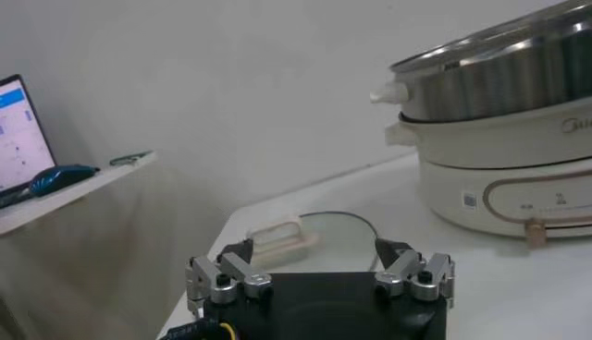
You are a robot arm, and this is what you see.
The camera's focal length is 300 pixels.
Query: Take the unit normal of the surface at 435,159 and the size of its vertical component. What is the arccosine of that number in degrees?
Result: Roughly 84 deg
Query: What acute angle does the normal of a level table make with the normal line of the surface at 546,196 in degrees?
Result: Roughly 85 deg
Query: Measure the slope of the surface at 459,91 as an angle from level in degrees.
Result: Roughly 90 deg
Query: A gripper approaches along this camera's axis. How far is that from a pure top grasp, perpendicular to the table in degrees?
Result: Roughly 75 deg
